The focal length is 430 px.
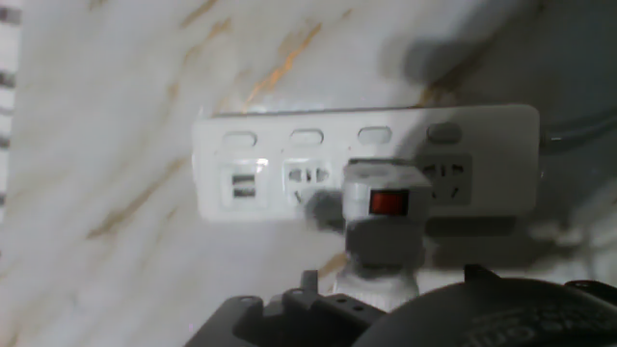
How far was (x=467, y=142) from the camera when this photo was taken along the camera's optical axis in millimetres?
265

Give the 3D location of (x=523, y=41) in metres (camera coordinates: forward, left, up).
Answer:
(0.284, -0.135, 0.087)

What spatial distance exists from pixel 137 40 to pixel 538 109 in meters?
0.27

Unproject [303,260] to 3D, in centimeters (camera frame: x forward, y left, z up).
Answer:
(31.8, 0.8, -6.2)

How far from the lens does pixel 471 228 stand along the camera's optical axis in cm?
30.8

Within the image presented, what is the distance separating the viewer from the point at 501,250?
310 millimetres

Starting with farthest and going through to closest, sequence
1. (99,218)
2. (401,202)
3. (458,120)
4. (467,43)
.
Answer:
(99,218), (467,43), (458,120), (401,202)

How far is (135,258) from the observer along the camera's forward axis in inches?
12.68

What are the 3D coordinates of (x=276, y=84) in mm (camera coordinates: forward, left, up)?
(295, 26, 62)

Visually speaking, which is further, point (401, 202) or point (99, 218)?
point (99, 218)

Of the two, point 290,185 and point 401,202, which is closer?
point 401,202

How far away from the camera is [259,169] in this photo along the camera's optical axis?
0.894 feet

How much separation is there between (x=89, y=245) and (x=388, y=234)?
9.01 inches

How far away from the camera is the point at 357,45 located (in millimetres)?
288

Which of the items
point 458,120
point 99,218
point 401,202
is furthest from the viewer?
point 99,218

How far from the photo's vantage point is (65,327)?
0.34 meters

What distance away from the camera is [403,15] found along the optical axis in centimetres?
28.4

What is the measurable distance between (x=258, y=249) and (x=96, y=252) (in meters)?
0.12

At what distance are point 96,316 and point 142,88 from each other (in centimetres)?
17.7

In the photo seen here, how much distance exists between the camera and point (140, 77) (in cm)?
29.6

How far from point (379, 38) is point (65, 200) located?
0.816 feet

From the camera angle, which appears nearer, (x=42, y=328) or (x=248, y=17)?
(x=248, y=17)

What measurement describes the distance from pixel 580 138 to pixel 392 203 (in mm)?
169
